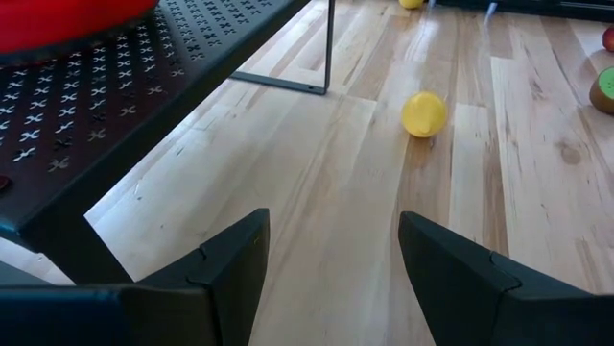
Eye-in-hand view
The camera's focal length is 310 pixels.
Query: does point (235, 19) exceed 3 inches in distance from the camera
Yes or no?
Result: yes
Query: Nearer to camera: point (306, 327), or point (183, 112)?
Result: point (183, 112)
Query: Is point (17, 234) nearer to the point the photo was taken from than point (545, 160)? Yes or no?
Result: yes
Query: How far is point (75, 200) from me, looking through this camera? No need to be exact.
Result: 4 inches
